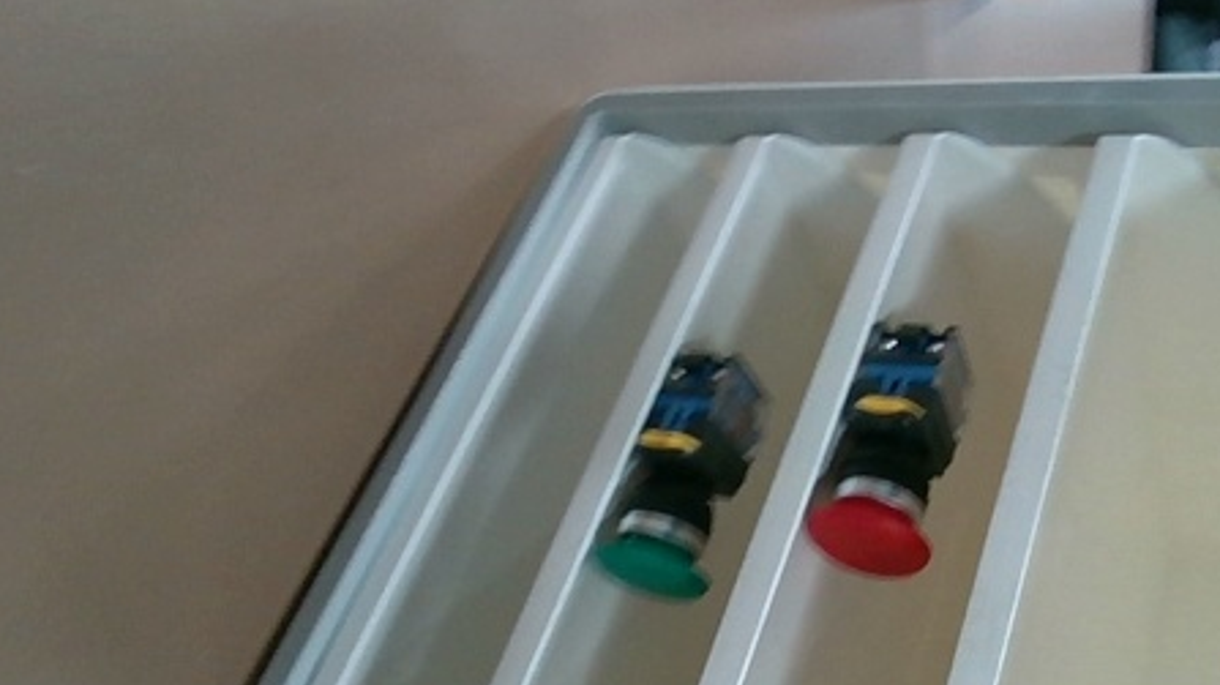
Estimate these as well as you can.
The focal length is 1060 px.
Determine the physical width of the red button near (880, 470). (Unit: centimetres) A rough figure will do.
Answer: 4 cm.
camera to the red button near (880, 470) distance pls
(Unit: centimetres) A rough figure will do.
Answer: 32 cm.
